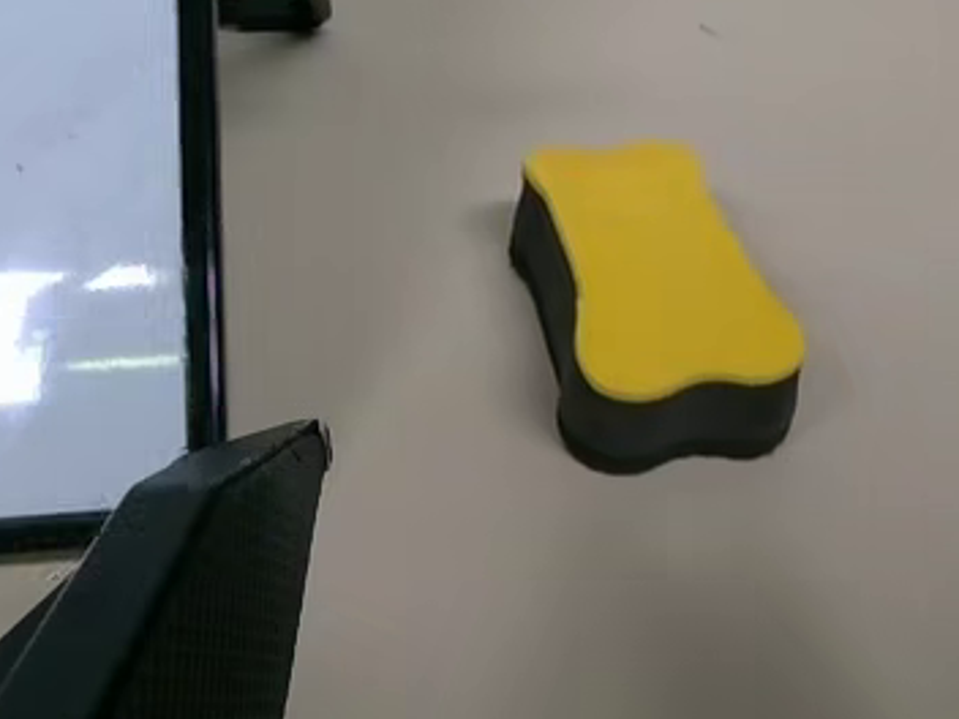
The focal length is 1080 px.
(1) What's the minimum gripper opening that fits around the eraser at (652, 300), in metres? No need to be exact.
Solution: 0.04m
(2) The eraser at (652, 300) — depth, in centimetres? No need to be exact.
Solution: 17cm
